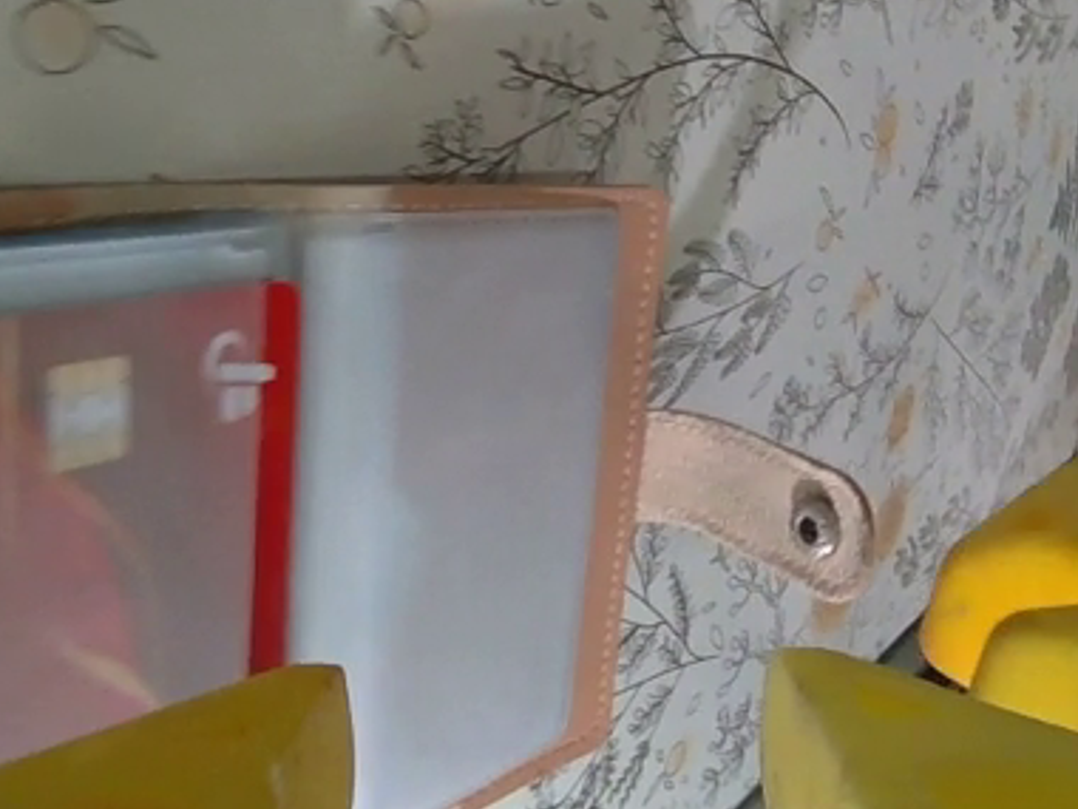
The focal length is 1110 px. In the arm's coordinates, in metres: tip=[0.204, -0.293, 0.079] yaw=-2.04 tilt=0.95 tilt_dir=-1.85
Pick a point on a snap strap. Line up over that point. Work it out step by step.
Snap strap: pixel (756, 503)
Going straight down, the gripper lands at: (191, 543)
Offset right in the image ≈ 0.095 m
Offset up in the image ≈ -0.029 m, ignoring height (the point only appears above the landing spot because of the viewpoint)
Image right, in the arm's axes = (cos(yaw), sin(yaw)) = (cos(-2.04), sin(-2.04)) = (-0.452, -0.892)
Image up, in the arm's axes = (-sin(yaw), cos(yaw)) = (0.892, -0.452)
Move = offset right × image right + offset up × image up = 0.095 × (-0.452, -0.892) + (-0.029) × (0.892, -0.452) = (-0.069, -0.072) m
New position = tip + move = (0.204, -0.293) + (-0.069, -0.072) = (0.135, -0.365) m
Length of the move = √((-0.069)² + (-0.072)²) = 0.100 m
Lined up already (within 0.02 m)? 0.100 ≥ 0.02, so no
